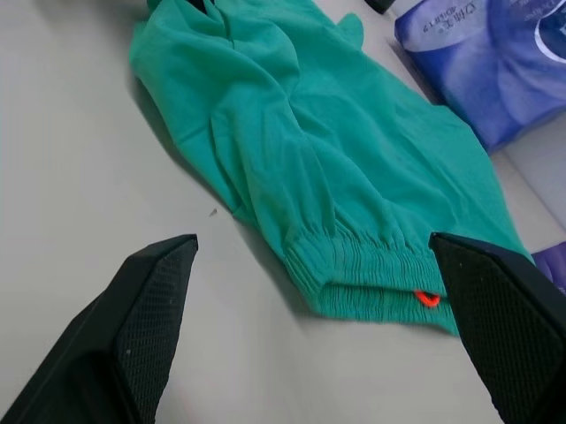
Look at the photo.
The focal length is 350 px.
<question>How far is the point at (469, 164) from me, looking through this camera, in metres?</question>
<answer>It's roughly 0.396 m from the lens.</answer>
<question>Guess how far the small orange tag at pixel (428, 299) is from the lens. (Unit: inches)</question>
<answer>It's roughly 8.7 in from the lens.</answer>
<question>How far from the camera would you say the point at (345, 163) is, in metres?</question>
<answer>Estimated at 0.247 m.</answer>
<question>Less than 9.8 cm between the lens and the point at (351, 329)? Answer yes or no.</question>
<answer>No.</answer>
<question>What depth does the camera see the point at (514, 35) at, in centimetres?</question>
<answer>Approximately 45.5 cm.</answer>
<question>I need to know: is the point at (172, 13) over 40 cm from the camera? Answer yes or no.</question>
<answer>No.</answer>
